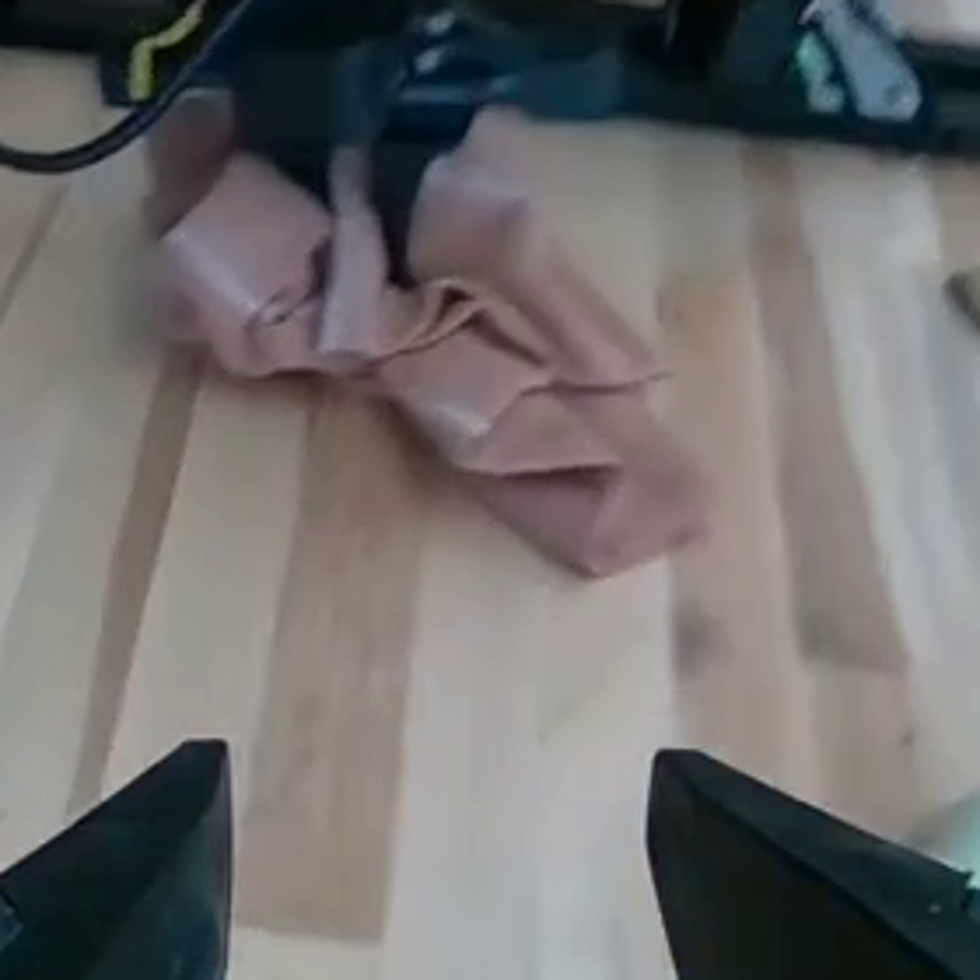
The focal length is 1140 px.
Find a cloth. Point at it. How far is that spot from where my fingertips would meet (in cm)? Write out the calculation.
Where the fingertips would meet: at (449, 789), depth: about 10.9 cm
Cloth: at (491, 348), depth: about 41.5 cm
Ahead = object depth - fingertip depth = 41.5 - 10.9 = 30.6 cm
Right of the fingertips: about 4.5 cm
Down from the fingertips: about -10.9 cm
Straight-line distance = sqrt(ahead^2 + right^2 + down^2) = sqrt(30.6^2 + 4.5^2 + (-10.9)^2) = 32.8 cm
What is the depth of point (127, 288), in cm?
46.4
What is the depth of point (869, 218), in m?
0.516
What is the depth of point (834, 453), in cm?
43.7
